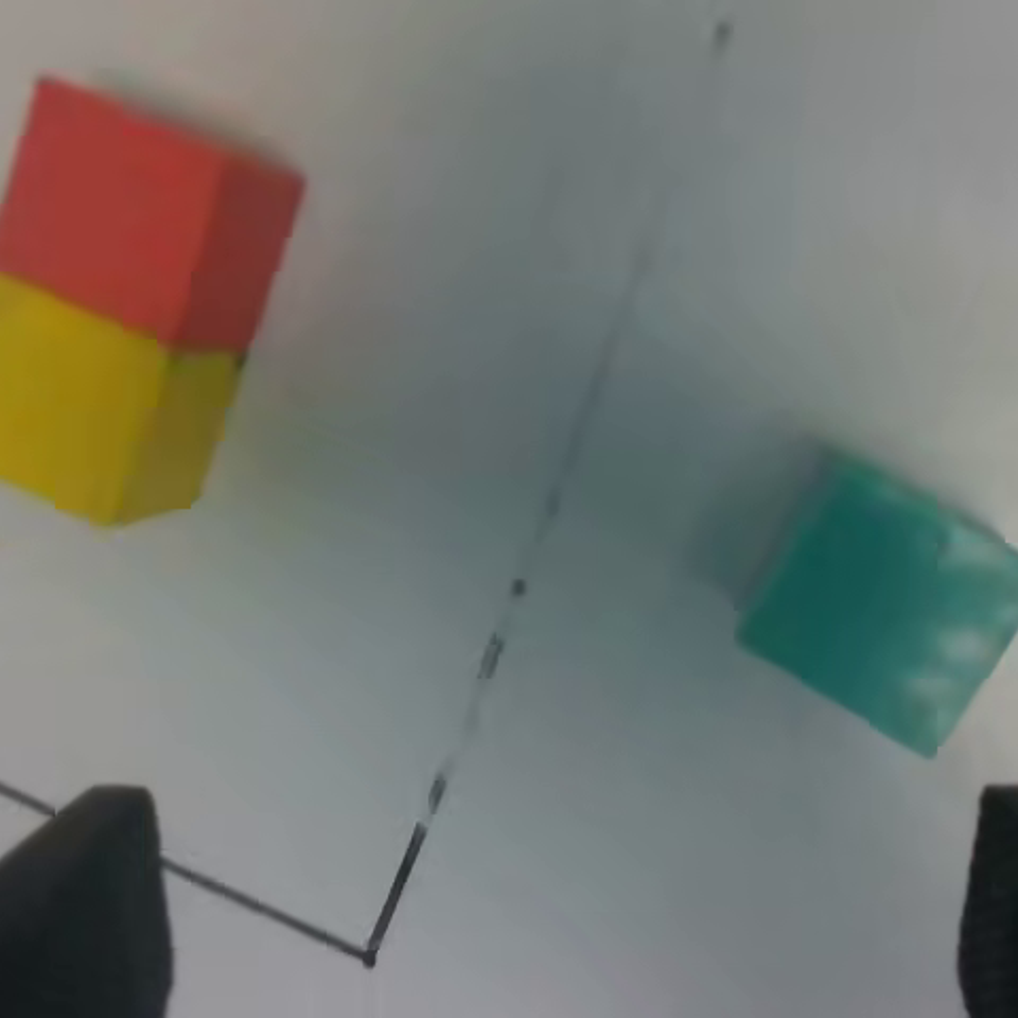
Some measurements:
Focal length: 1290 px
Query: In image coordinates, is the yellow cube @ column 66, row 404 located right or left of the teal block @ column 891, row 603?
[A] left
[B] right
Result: [A]
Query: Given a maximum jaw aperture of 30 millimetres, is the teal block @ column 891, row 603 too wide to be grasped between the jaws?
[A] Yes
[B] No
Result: [A]
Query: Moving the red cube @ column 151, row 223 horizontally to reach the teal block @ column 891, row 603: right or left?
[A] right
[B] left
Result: [A]
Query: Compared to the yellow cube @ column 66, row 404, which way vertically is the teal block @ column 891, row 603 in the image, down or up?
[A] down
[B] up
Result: [A]
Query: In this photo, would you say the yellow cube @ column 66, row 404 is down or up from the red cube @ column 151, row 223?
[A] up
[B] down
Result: [B]
